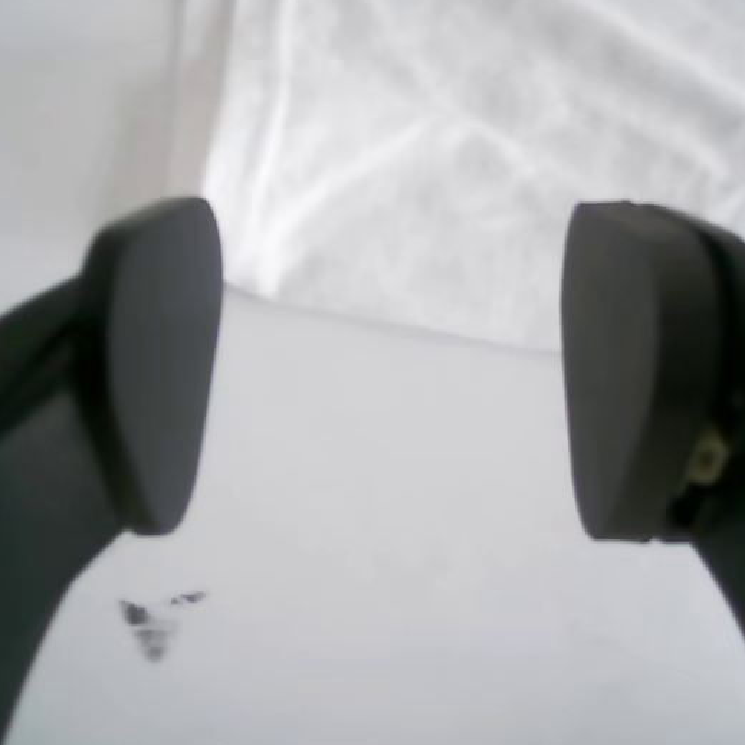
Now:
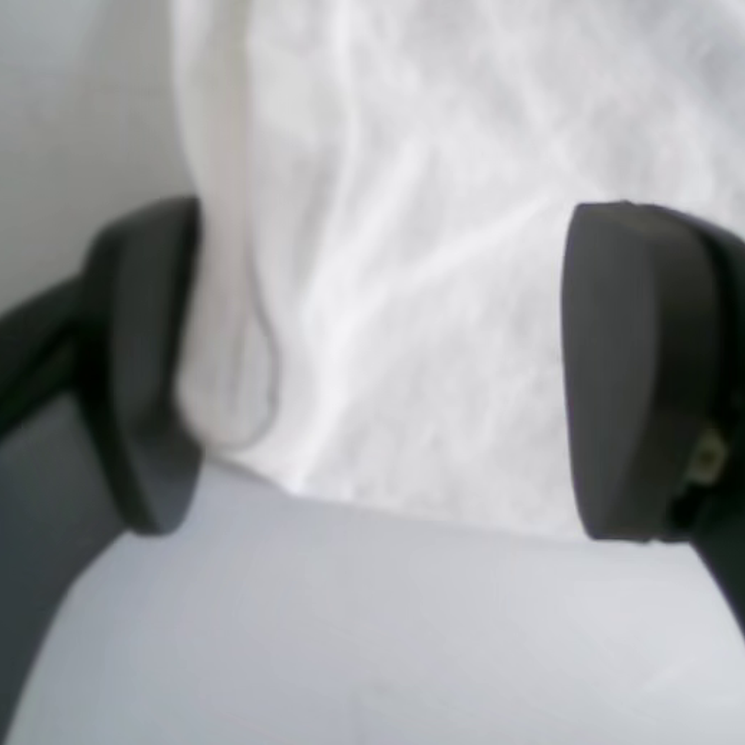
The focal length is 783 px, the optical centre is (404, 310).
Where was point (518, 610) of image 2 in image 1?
[424, 367]
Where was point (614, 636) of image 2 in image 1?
[498, 388]
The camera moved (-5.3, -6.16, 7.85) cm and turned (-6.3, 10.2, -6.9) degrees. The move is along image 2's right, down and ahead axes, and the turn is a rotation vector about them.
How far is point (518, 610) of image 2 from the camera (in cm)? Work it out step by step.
Match in image 1: (424, 367)
Lens distortion: small
Without the rotation = (424, 367) rotated by (6.3, -10.2, 6.9) degrees = (282, 274)
Disparity in y = 274 - 610 = -336 px
Pixels from centre = 274 - 310 = -36 px
Depth = (focal length * move down - pixels from centre * move ahead) / disparity = (783 * (-6.16) - (-36) * 7.85) / (-336) = (-4823.28 - (-282.6)) / (-336) = -4540.68 / (-336) = 13.5 cm
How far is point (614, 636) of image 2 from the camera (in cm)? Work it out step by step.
Match in image 1: (498, 388)
Lens distortion: small
Without the rotation = (498, 388) rotated by (6.3, -10.2, 6.9) degrees = (353, 304)
Disparity in y = 304 - 636 = -332 px
Pixels from centre = 304 - 310 = -6 px
Depth = (focal length * move down - pixels from centre * move ahead) / disparity = (783 * (-6.16) - (-6) * 7.85) / (-332) = (-4823.28 - (-47.1)) / (-332) = -4776.18 / (-332) = 14.4 cm
